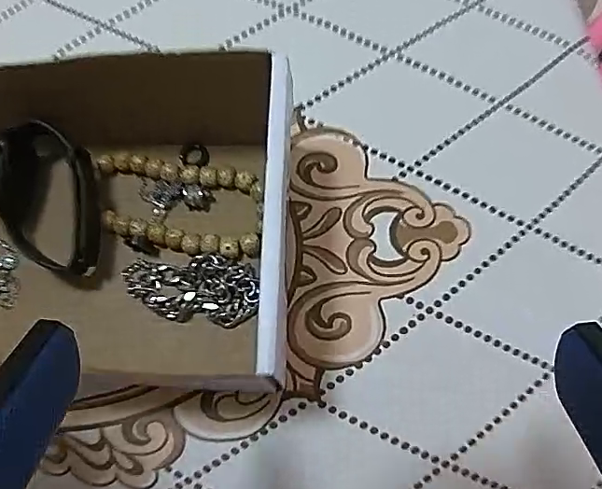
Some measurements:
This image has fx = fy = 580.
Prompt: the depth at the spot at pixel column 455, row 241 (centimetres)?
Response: 25.0 cm

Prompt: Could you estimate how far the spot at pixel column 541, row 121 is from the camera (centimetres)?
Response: 26.8 cm

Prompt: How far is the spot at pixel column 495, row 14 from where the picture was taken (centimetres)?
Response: 29.0 cm

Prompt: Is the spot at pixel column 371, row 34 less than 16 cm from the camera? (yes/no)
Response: no

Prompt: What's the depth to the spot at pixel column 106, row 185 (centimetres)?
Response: 26.0 cm

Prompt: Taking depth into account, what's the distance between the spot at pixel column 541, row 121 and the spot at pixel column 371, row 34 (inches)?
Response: 4.0 in

